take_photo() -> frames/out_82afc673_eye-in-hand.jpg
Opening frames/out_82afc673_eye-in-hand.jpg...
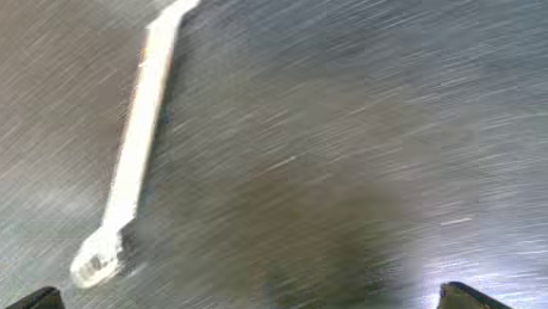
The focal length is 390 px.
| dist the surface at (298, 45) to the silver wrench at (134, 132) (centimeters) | 11.7 |
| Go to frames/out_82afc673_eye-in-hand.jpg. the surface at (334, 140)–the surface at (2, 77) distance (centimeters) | 25.5 |
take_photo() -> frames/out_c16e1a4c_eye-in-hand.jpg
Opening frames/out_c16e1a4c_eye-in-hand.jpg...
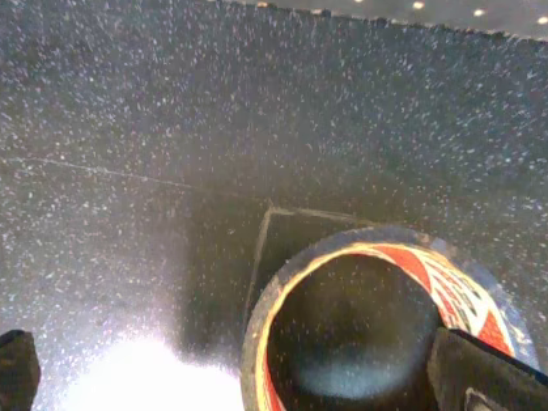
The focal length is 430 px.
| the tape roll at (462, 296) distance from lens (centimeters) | 14.8 |
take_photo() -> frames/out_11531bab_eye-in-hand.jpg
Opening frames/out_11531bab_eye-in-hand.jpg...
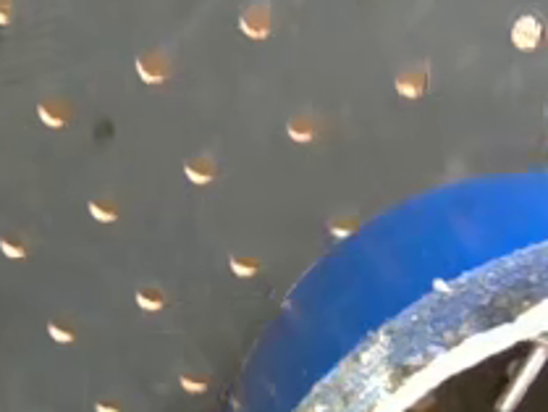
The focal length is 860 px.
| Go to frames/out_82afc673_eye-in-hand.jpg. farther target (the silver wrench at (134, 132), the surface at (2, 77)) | surface at (2, 77) |
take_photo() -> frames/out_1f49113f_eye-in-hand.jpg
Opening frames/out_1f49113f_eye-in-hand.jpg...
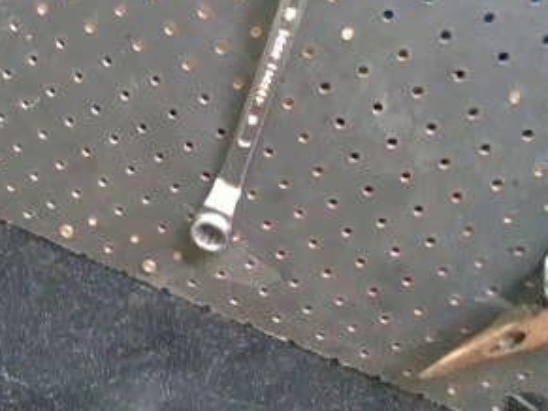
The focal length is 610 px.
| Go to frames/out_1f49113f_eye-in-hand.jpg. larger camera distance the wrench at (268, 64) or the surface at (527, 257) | surface at (527, 257) |
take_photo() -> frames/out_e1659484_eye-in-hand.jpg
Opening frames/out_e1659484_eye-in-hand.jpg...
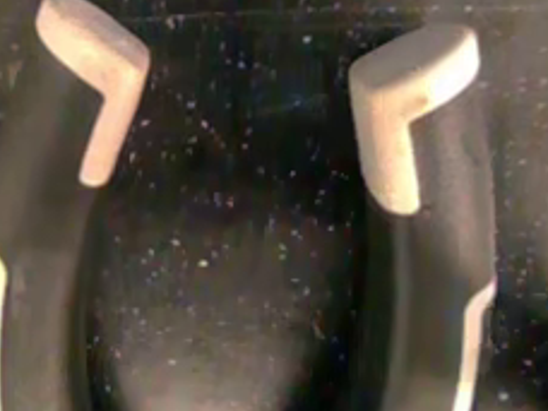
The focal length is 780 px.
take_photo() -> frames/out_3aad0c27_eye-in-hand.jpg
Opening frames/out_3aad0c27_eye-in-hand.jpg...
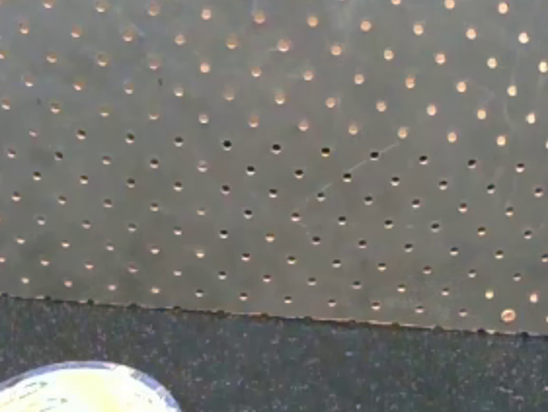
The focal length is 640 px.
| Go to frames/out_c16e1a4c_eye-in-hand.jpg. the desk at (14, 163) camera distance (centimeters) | 20.1 |
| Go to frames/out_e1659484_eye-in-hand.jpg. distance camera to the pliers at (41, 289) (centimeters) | 8.2 |
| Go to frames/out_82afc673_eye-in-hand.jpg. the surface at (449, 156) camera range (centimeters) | 20.4 |
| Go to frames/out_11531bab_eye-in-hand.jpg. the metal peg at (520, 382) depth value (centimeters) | 15.9 |
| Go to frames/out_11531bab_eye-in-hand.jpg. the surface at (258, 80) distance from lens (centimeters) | 15.2 |
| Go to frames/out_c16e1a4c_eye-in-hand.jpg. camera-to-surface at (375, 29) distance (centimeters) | 20.9 |
